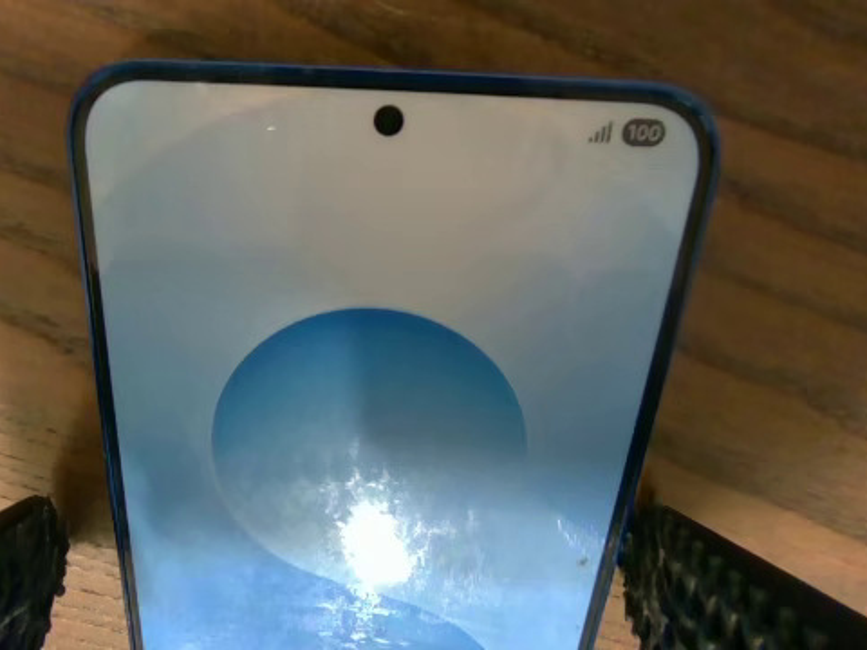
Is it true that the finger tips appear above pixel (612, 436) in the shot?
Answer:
No.
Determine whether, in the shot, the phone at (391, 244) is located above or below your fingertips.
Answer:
Above.
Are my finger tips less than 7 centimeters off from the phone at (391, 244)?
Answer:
Yes.
